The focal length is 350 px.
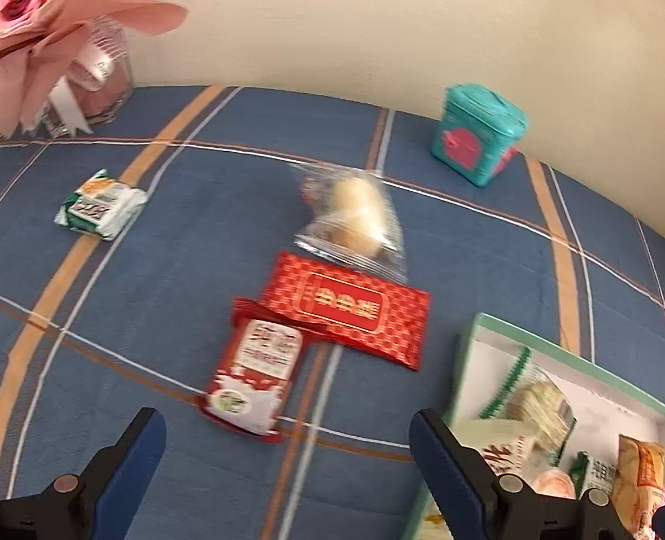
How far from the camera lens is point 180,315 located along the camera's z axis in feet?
0.73

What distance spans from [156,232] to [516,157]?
0.43 metres

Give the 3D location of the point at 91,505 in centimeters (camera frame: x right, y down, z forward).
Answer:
(-5.1, 5.0, 4.8)

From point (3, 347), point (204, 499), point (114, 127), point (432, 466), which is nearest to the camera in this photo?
point (432, 466)

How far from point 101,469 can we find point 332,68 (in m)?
0.48

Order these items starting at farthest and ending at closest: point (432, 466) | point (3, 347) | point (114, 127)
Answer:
point (114, 127) > point (3, 347) > point (432, 466)

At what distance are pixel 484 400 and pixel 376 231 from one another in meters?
0.14

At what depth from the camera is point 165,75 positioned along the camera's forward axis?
1.425 feet

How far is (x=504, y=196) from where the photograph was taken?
1.121 feet

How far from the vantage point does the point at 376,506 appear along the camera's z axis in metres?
0.17

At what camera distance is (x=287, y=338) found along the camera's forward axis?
201 millimetres

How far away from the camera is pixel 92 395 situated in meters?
0.18

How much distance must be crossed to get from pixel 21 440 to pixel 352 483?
23.6cm

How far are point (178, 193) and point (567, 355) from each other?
13.74 inches

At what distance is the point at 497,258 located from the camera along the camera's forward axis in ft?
0.94

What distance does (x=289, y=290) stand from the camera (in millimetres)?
233

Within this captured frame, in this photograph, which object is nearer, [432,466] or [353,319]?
[432,466]

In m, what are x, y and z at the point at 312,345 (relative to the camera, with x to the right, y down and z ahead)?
(-0.013, 0.049, 0.223)

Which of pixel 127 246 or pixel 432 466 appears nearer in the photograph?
pixel 432 466

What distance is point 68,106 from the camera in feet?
0.93

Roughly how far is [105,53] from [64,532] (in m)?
0.41

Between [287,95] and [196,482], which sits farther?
[287,95]

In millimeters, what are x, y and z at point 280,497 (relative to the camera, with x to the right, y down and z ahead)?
(-27, 130, 167)
